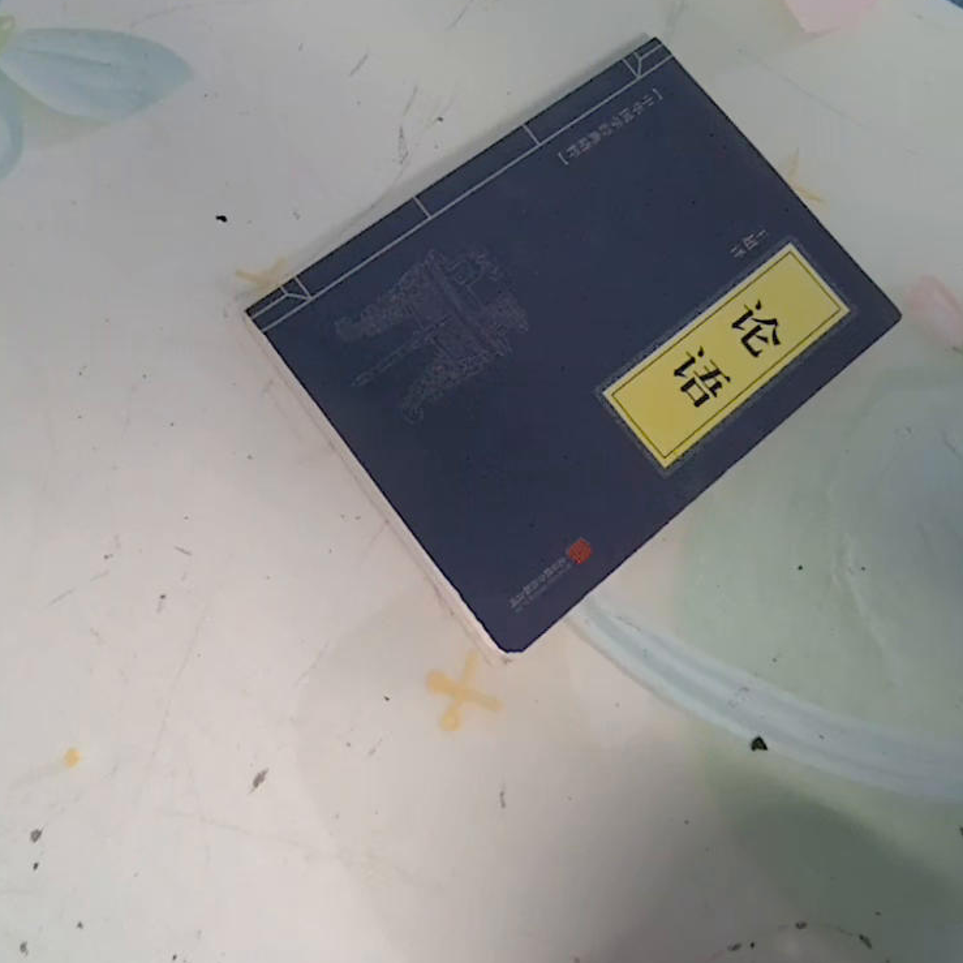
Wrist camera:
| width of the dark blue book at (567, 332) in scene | 0.13 metres |
